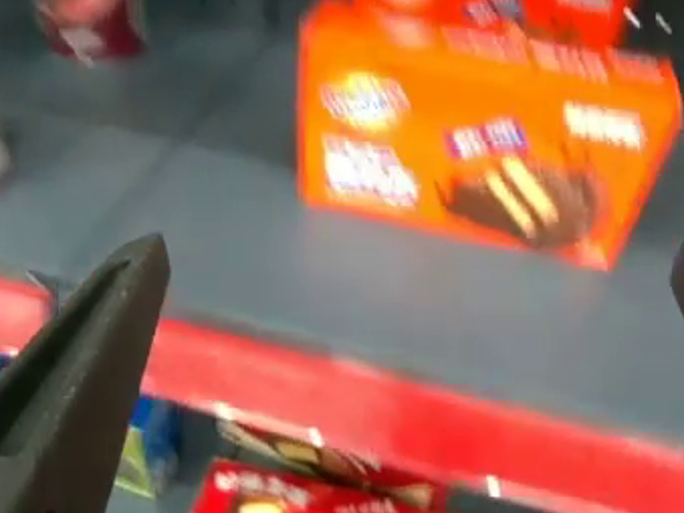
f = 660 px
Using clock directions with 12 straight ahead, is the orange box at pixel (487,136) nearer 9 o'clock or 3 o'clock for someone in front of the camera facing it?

9 o'clock

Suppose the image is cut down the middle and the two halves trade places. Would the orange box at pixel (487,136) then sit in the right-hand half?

no

